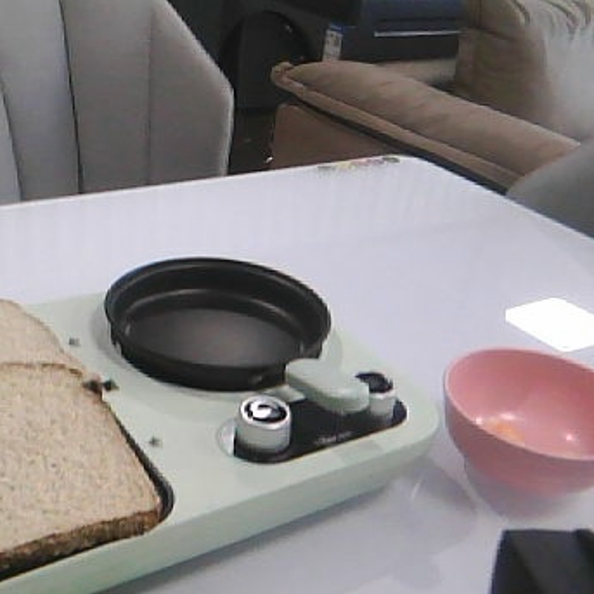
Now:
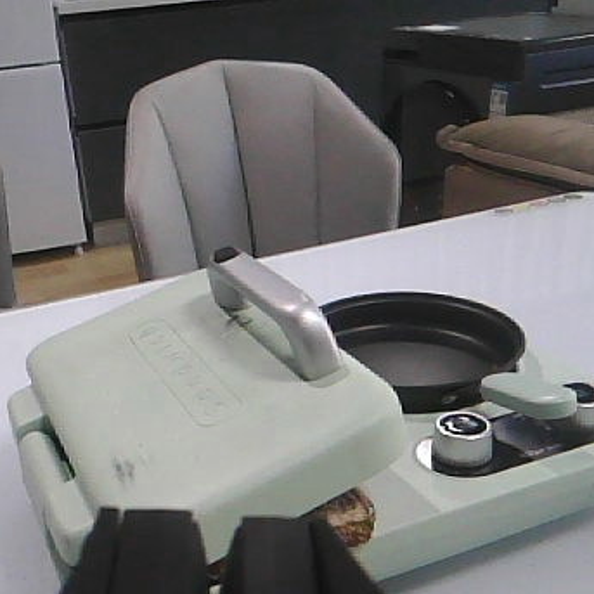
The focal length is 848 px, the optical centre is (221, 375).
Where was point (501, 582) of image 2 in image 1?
[288, 561]
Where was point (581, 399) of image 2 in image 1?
[373, 389]
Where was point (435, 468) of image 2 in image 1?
[236, 453]
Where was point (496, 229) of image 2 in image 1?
[317, 187]
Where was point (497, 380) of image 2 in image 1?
[301, 367]
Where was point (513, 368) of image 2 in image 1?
[317, 351]
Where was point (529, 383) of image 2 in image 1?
[328, 373]
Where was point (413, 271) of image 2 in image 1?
[235, 225]
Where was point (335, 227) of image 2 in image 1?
[164, 160]
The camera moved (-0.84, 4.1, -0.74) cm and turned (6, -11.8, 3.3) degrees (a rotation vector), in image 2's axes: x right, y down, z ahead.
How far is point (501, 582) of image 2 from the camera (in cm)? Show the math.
In image 1: (288, 561)
Lens distortion: small
Without the rotation = (288, 561) rotated by (-6, 11.8, -3.3) degrees = (488, 657)
Disparity in y = 657 − 582 = 75 px
Pixels from centre = 657 − 375 = 282 px
Depth = (focal length × move down − pixels from centre × move ahead) ÷ disparity = (848 × 4.1 − 282 × (-0.74)) ÷ 75 = (3476.8 − (-208.68)) ÷ 75 = 3685.48 ÷ 75 = 49.1 cm
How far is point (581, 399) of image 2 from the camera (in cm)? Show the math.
In image 1: (373, 389)
Lens distortion: small
Without the rotation = (373, 389) rotated by (-6, 11.8, -3.3) degrees = (568, 468)
Disparity in y = 468 − 399 = 69 px
Pixels from centre = 468 − 375 = 93 px
Depth = (focal length × move down − pixels from centre × move ahead) ÷ disparity = (848 × 4.1 − 93 × (-0.74)) ÷ 69 = (3476.8 − (-68.82)) ÷ 69 = 3545.62 ÷ 69 = 51.4 cm
